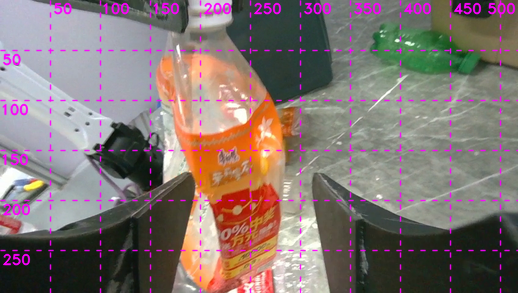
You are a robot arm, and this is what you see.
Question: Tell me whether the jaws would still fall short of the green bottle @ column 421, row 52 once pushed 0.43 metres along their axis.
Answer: No.

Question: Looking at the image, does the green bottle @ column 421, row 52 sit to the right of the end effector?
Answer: Yes.

